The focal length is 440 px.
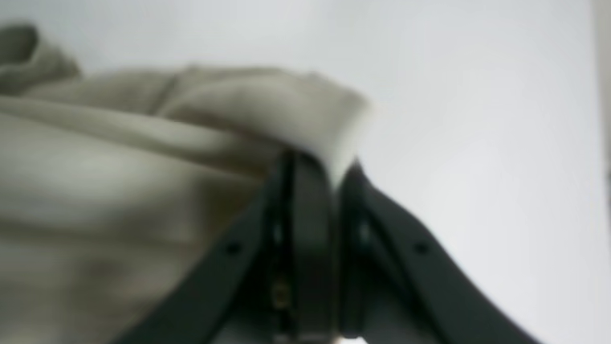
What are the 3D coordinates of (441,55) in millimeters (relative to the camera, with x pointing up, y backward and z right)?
(106, -408, 125)

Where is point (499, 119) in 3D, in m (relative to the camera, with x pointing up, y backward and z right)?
(0.048, -0.404, 0.181)

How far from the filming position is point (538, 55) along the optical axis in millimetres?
438

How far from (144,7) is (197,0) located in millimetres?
41

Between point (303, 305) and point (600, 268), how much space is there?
0.41 metres

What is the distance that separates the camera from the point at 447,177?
0.37m

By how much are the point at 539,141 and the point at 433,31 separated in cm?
14.4

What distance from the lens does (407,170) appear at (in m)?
0.37

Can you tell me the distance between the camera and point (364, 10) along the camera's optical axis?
0.40 m

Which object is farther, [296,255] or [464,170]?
[464,170]

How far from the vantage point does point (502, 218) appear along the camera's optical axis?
37.7cm

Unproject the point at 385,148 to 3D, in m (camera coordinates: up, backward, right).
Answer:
(0.019, -0.368, 0.068)

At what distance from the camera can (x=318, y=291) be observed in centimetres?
9.1

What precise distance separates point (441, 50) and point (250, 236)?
1.215ft

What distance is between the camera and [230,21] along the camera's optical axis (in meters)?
0.37

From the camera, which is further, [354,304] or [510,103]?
[510,103]

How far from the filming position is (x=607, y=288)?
15.11 inches

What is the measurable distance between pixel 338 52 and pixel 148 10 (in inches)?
5.98

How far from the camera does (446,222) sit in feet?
1.19

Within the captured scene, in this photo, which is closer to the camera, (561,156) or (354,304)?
(354,304)

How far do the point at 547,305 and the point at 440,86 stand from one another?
214 millimetres
